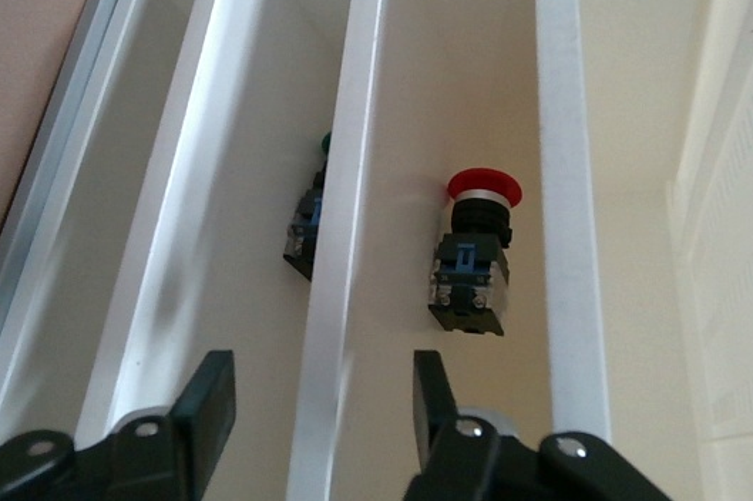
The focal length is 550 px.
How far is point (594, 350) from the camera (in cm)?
12.0
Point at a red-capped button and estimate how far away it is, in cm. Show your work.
Position in the image: (487, 180)
Edge pixels: (450, 180), (521, 190)
Size in pixels = sqrt((521 - 450)**2 + (190 - 180)**2) = 72 px
Physical size ~ 3.7 cm
Depth = focal length * physical size / size in pixels = 550 * 3.7 / 72 = 28.3 cm
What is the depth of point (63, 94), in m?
0.244
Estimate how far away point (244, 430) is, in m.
0.226
